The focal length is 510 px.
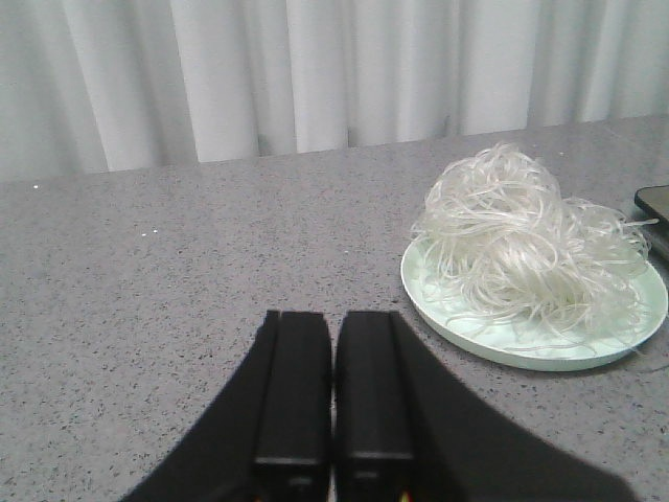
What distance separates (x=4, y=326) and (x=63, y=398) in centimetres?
11.2

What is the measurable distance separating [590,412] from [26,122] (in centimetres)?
68.6

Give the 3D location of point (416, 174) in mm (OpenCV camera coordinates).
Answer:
(95, -63, 600)

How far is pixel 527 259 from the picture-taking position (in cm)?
33.5

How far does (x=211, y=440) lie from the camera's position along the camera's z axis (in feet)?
0.235

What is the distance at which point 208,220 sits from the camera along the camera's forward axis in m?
0.532

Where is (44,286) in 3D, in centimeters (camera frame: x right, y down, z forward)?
(-25.1, 5.0, 44.6)

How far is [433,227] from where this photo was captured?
388 millimetres

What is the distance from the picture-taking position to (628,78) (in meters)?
0.723

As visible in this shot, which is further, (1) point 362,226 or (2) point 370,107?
(2) point 370,107

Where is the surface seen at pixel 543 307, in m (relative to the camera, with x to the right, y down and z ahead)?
(0.136, 0.053, 0.339)

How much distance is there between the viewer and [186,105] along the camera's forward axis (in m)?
0.662

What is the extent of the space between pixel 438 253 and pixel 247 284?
15.9 cm

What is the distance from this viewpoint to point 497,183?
1.215 ft

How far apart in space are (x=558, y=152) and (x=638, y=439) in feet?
1.383

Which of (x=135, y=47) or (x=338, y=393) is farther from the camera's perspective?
(x=135, y=47)

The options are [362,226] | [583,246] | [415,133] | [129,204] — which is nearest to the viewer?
[583,246]

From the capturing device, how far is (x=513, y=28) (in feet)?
2.118

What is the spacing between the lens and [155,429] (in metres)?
0.306

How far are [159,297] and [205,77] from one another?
314mm

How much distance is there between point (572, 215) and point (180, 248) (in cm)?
33.7

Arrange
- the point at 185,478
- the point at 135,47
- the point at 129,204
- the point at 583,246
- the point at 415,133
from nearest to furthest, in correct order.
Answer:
the point at 185,478
the point at 583,246
the point at 129,204
the point at 135,47
the point at 415,133

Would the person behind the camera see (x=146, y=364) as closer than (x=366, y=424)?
No
